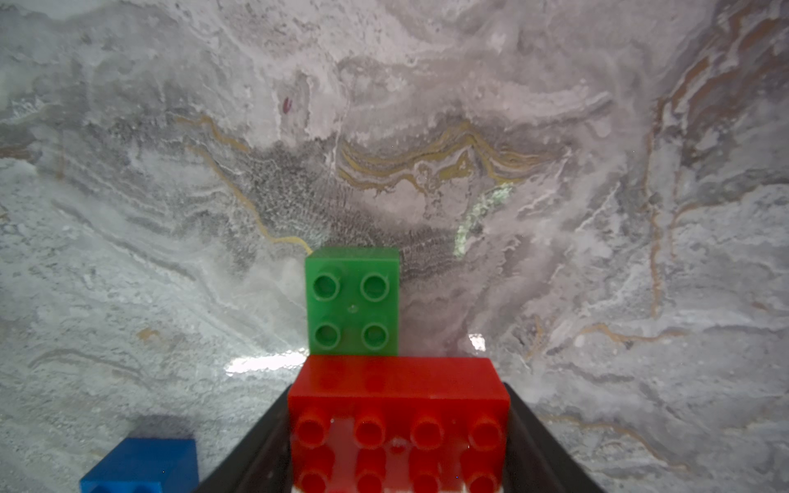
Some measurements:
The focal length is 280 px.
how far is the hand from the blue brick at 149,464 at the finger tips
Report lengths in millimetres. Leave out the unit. 110
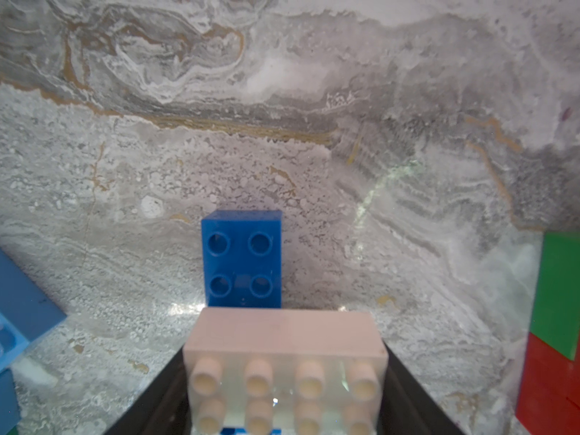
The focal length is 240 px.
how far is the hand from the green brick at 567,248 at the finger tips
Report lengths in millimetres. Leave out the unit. 127
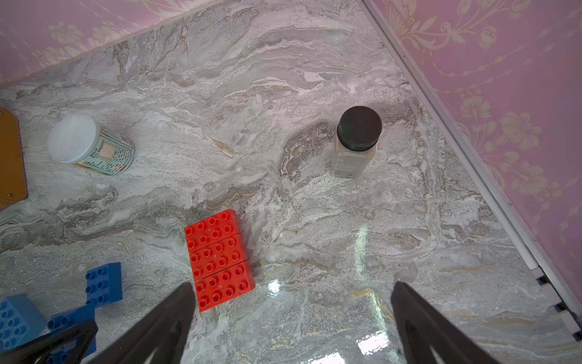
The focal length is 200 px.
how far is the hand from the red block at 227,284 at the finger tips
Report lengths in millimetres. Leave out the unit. 177
